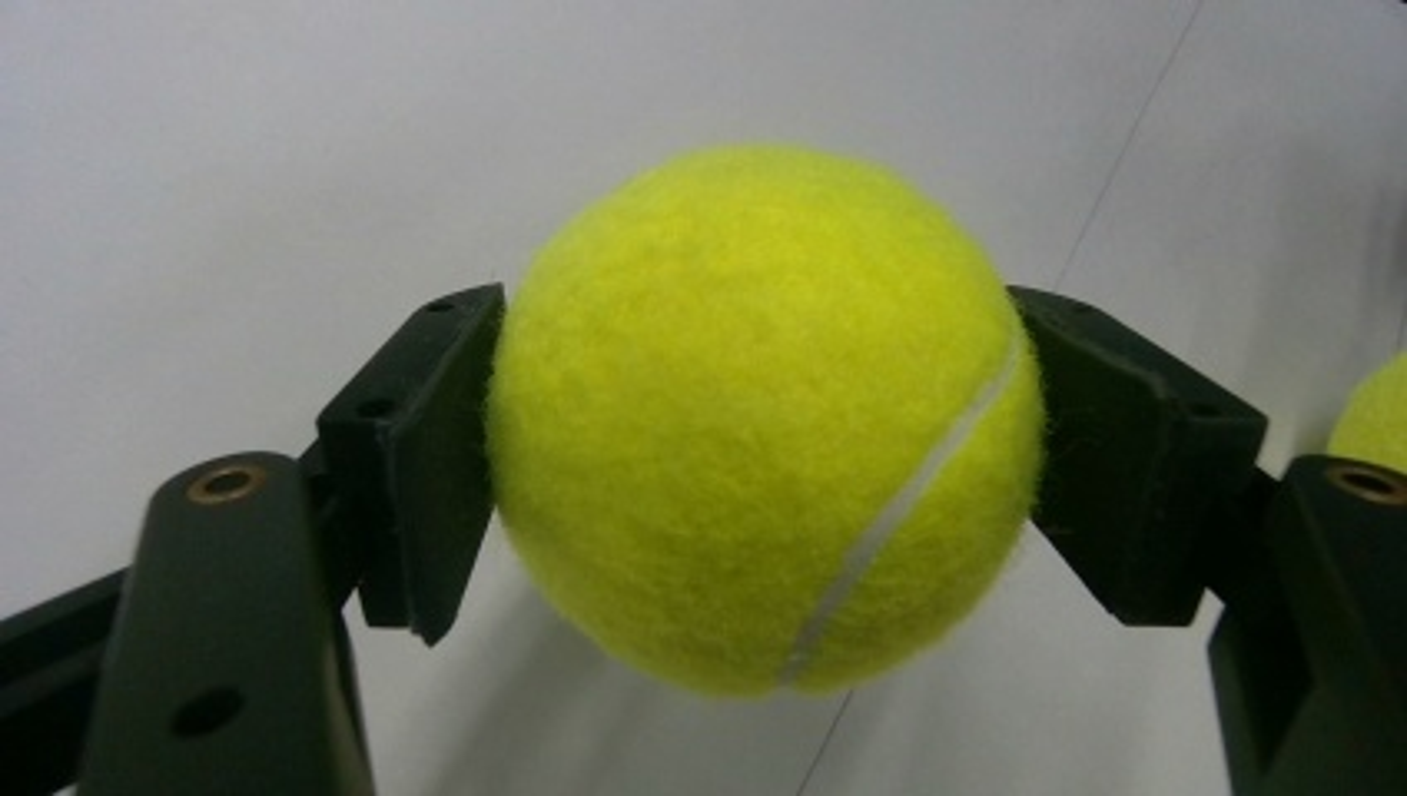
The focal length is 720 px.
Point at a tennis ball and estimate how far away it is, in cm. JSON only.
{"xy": [764, 393], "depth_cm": 5.3}
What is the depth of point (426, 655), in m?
0.128
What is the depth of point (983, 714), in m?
0.140
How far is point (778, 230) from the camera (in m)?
0.058
